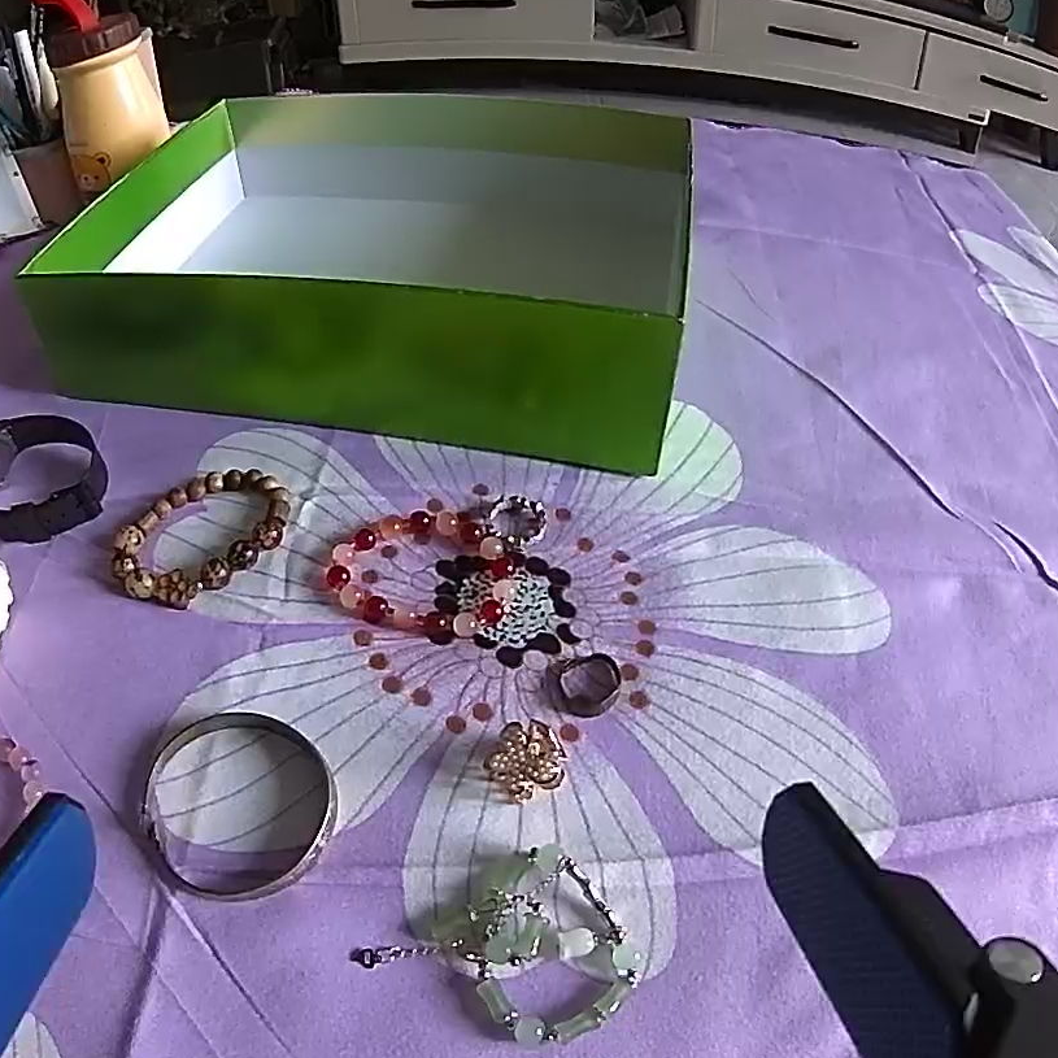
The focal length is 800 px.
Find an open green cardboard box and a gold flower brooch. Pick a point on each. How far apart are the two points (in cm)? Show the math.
Open green cardboard box: pixel (366, 361), depth ≈ 29.0 cm
Gold flower brooch: pixel (527, 758), depth ≈ 21.9 cm
Offset in the image plane ≈ 14.0 cm
Depth offset = 29.0 - 21.9 = 7.1 cm
Distance = √(offset in the image plane² + depth offset²) = √(14.0² + 7.1²) = 15.7 cm
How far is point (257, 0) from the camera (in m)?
1.59
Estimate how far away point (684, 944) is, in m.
0.19
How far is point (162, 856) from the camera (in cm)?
21.4
